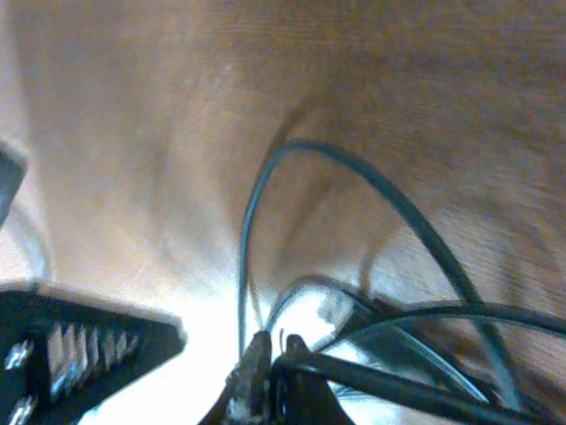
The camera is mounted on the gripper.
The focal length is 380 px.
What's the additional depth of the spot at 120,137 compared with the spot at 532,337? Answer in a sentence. The spot at 120,137 is farther by 0.181 meters.
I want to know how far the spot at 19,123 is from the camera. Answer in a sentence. It's roughly 0.568 meters from the lens.
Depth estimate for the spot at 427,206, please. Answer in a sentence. I'd say 0.110 meters.
